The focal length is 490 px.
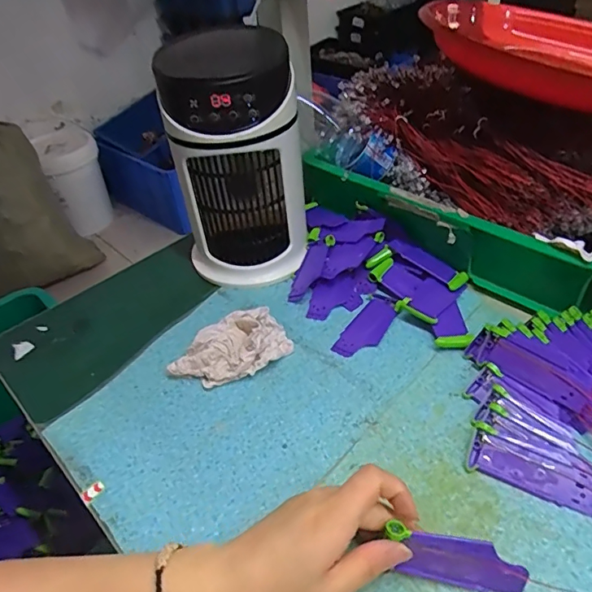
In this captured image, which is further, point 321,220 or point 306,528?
point 321,220

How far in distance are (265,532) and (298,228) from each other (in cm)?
34.1

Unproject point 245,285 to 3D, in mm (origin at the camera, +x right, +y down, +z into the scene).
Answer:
(-58, -13, 559)

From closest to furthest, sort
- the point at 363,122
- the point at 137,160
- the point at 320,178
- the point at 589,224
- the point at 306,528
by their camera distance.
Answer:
the point at 306,528
the point at 589,224
the point at 363,122
the point at 320,178
the point at 137,160

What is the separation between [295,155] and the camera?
51.8 centimetres

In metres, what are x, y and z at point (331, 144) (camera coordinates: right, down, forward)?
(0.044, -0.190, 0.615)

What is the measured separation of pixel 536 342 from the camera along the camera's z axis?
42.5 centimetres

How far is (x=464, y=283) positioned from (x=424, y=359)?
115mm

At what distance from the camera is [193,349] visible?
463 mm

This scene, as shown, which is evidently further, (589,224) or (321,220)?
(321,220)

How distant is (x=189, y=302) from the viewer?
540 mm

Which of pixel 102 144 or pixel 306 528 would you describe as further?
pixel 102 144

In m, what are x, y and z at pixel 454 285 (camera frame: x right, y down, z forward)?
(0.166, -0.011, 0.513)

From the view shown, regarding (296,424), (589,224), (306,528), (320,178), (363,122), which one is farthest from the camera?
(320,178)

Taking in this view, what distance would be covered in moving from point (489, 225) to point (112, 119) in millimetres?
2013

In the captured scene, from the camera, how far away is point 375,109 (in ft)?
1.909

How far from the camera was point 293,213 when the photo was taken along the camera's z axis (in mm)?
543

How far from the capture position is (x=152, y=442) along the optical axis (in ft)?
1.359

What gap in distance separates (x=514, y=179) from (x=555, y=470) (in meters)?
0.279

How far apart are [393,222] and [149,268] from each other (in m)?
0.296

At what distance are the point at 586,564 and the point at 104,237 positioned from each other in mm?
2076

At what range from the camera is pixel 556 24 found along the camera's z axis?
0.686 m

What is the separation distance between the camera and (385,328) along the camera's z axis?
491 mm
